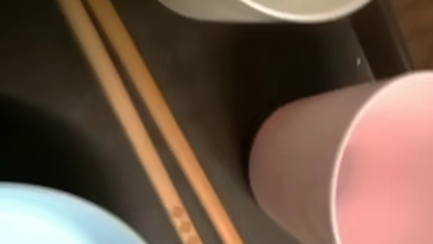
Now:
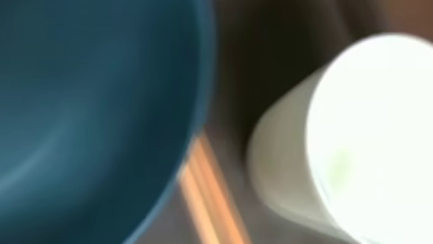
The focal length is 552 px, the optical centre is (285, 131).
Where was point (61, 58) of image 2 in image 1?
out of view
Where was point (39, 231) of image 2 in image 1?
out of view
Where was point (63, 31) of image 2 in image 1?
out of view
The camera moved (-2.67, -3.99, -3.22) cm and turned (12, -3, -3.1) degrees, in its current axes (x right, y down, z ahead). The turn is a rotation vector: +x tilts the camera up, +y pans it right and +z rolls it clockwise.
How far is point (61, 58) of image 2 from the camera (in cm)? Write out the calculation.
Match in image 1: out of view, so can't triangulate
Depth by eye ≈ 22.0 cm
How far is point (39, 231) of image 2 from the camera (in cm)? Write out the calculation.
Match in image 1: out of view, so can't triangulate
Depth by eye ≈ 20.0 cm
